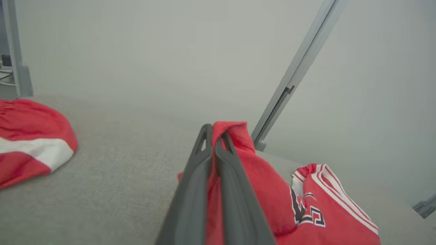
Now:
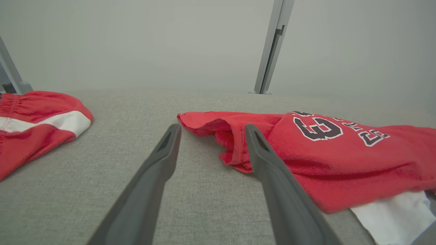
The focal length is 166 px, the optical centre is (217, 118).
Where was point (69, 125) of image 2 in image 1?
[48, 157]
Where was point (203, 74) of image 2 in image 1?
[206, 108]
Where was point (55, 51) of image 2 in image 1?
[65, 44]
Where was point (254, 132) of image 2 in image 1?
moved
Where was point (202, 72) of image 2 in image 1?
[204, 106]
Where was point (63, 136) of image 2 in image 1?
[35, 171]
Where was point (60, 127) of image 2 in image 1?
[37, 157]
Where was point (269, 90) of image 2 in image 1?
[265, 140]
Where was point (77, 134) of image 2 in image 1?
[52, 169]
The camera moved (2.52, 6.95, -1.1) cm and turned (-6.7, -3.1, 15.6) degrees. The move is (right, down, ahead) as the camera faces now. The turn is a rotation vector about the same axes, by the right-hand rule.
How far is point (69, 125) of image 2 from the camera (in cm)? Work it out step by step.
In image 1: (48, 157)
Lens distortion: too large to triangulate
Estimated depth ≈ 23.0 cm
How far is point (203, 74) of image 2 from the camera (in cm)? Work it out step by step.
In image 1: (206, 108)
Lens distortion: small
Corrected for the turn = (206, 108) rotated by (6.7, 3.1, -15.6) degrees = (210, 91)
Parallax in y = 91 − 74 = 17 px
Pixels from centre = 91 − 118 = -27 px
Depth = (focal length × move down − pixels from centre × move ahead) ÷ parallax = (166 × 6.95 − (-27) × (-1.1)) ÷ 17 = (1153.7 − 29.7) ÷ 17 = 1124 ÷ 17 = 66.1 cm
